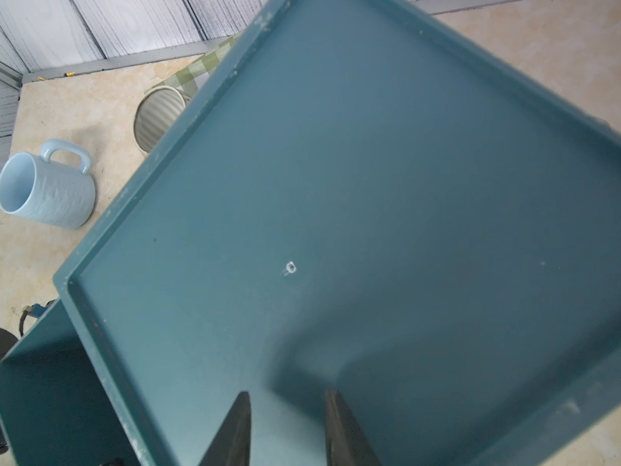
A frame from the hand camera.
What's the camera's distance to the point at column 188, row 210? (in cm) 12.0 centimetres.
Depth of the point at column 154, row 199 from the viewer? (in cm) 12.5 centimetres.
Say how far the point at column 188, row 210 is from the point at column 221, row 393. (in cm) 7.6 centimetres.
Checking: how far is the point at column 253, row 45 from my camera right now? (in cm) 12.0 centimetres.
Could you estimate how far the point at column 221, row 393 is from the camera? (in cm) 10.2 centimetres.
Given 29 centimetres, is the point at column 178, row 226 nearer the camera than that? Yep.
